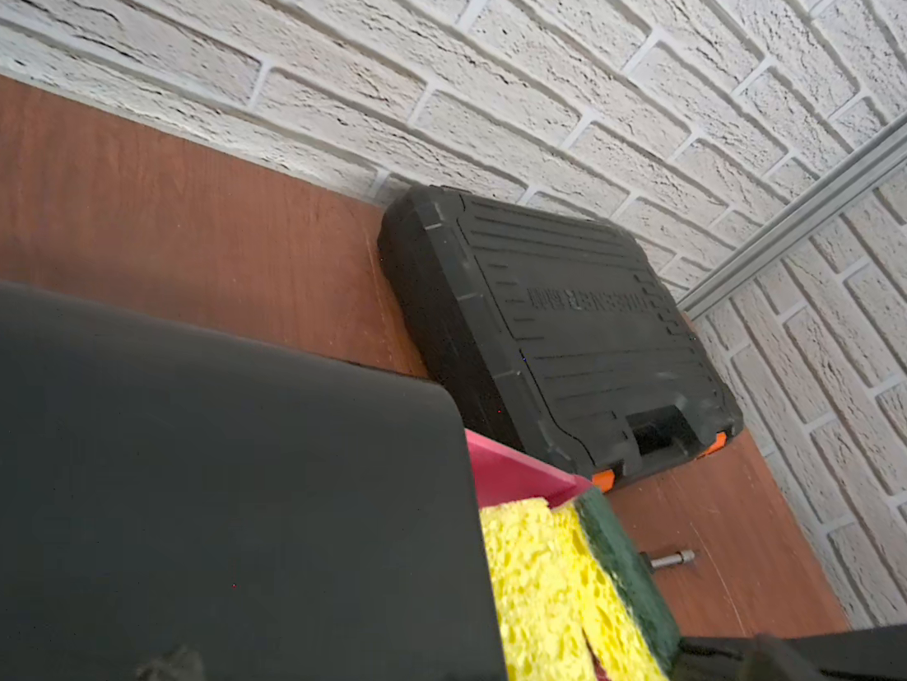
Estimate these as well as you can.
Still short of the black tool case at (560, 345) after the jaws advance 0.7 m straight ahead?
No

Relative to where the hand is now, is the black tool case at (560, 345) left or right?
Right

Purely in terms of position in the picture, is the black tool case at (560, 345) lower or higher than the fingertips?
Higher

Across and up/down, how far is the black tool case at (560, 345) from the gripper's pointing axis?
0.066 m right, 0.119 m down

